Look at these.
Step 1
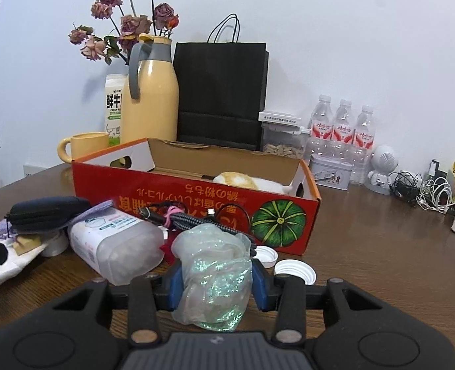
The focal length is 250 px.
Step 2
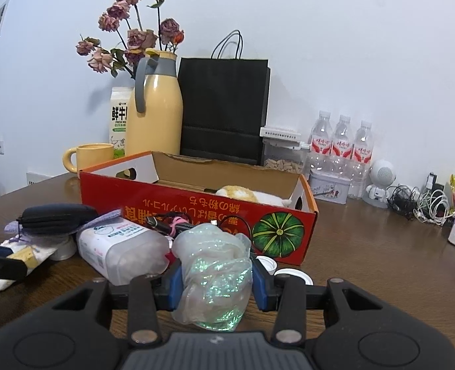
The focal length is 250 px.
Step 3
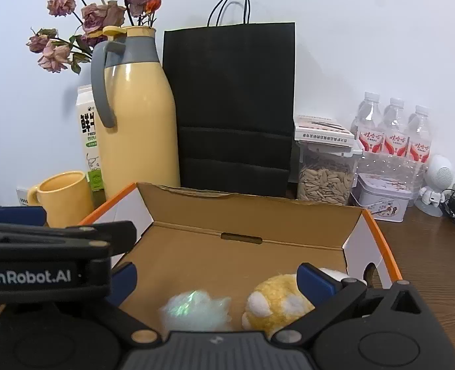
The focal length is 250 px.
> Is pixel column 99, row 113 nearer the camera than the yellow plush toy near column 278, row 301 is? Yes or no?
no
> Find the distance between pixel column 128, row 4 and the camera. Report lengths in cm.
approximately 31.7 cm
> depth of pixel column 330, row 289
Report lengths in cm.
approximately 9.3 cm
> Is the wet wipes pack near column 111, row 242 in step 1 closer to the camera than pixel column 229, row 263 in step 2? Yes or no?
no
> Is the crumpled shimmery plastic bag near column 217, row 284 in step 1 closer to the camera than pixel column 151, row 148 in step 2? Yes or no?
yes
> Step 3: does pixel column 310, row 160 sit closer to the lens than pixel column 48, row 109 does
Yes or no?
yes
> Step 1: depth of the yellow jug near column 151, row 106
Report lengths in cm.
approximately 50.0 cm
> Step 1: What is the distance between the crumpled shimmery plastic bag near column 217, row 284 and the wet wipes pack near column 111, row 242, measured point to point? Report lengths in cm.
approximately 11.2 cm
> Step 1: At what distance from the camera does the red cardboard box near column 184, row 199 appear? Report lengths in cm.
approximately 27.3 cm
